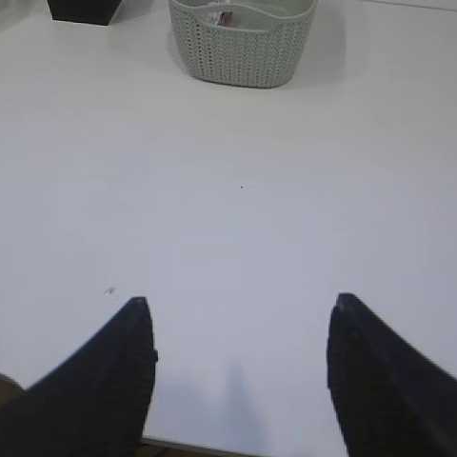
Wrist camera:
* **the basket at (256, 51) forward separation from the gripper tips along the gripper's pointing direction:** 400 millimeters.
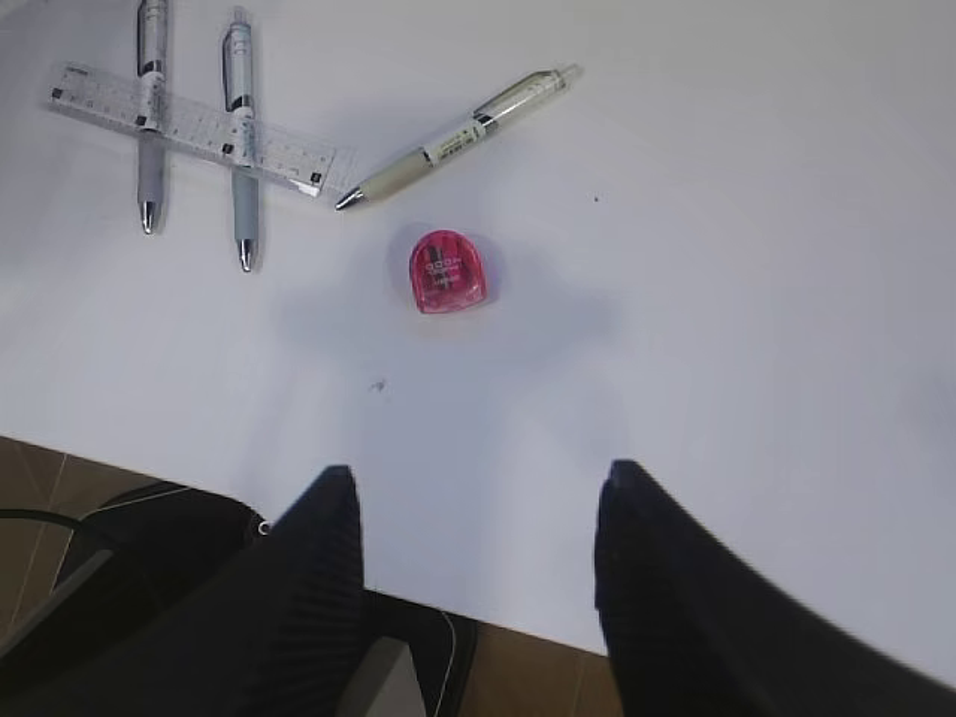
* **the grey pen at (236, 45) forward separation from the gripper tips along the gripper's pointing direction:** 332 millimeters.
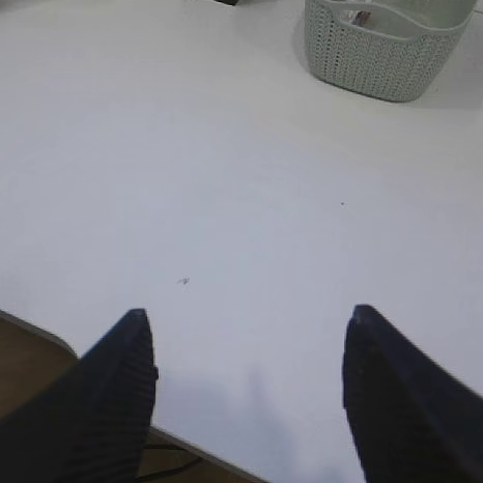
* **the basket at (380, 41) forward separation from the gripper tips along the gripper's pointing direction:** 376 millimeters.
